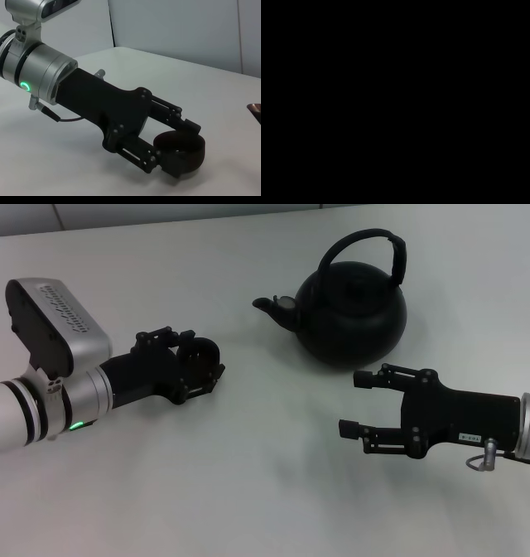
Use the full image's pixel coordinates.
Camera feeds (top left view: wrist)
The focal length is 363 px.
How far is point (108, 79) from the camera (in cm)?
72.6
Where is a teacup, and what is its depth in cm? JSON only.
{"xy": [182, 155], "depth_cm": 35.8}
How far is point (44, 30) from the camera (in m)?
0.897
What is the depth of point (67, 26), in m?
0.923
